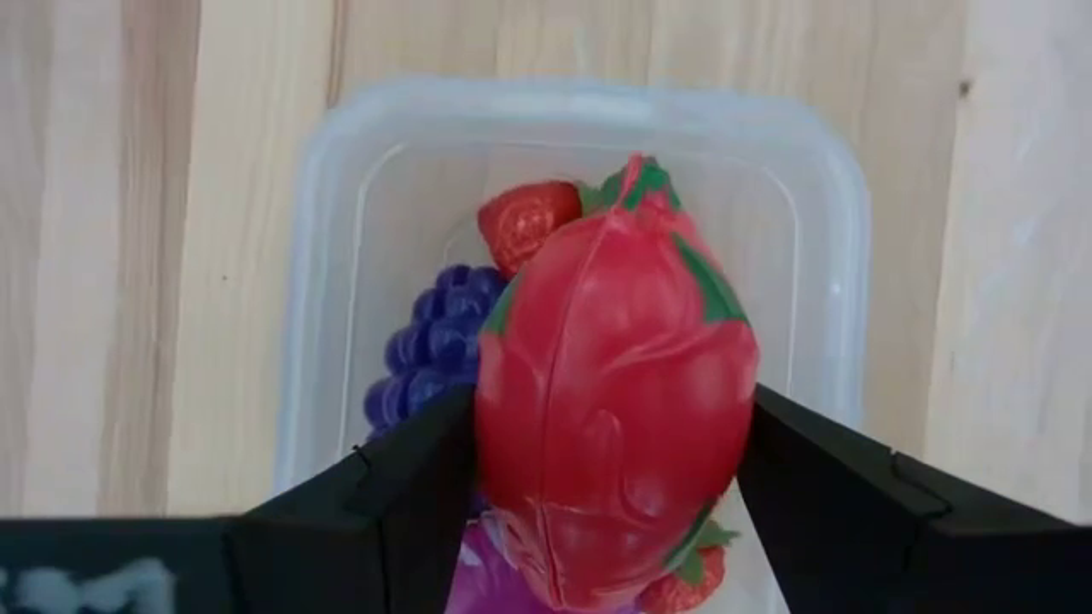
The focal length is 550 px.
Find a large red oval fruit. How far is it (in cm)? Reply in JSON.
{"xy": [615, 452], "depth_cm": 7.8}
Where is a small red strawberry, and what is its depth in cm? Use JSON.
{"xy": [528, 222], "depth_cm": 13.5}
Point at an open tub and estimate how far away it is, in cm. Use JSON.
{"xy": [369, 145], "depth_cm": 17.0}
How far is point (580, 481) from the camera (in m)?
0.078
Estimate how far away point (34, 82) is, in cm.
17.2
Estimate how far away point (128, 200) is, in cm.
17.2
